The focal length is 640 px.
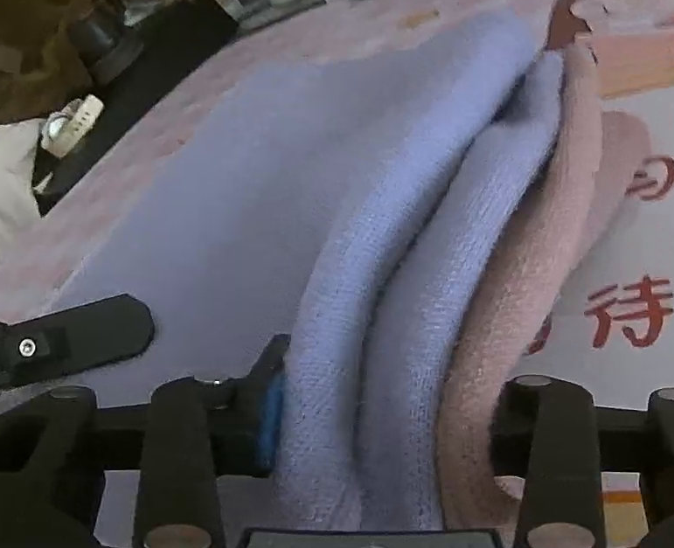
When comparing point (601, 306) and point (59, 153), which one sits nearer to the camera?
point (601, 306)

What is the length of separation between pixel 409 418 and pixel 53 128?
72.7 centimetres

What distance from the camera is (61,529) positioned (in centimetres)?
5.9

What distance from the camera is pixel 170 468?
0.072 metres

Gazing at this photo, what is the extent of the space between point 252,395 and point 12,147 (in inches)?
28.56

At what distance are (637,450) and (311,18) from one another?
26.06 inches

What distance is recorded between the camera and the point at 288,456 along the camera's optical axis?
0.094m

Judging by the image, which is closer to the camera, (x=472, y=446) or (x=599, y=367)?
(x=472, y=446)

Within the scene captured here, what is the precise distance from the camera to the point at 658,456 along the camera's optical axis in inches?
2.99

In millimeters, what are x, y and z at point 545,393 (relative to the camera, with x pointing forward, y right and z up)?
(90, 30, -18)

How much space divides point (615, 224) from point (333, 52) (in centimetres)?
37.4

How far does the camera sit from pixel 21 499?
62 millimetres

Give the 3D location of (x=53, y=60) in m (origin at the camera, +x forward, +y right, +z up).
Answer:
(0.697, -0.341, 0.245)

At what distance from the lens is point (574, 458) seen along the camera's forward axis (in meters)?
0.072

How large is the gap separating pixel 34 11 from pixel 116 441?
0.798 metres

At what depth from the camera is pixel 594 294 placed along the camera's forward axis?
0.194 m

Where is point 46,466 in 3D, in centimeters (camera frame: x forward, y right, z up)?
(6.9, -3.4, -2.3)

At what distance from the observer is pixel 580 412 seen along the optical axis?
8.4cm

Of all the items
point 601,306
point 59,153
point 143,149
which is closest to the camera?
point 601,306

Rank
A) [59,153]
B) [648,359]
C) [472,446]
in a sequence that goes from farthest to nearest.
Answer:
[59,153]
[648,359]
[472,446]

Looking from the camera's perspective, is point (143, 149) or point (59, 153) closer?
point (143, 149)

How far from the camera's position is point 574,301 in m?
0.197

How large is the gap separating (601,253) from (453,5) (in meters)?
0.334
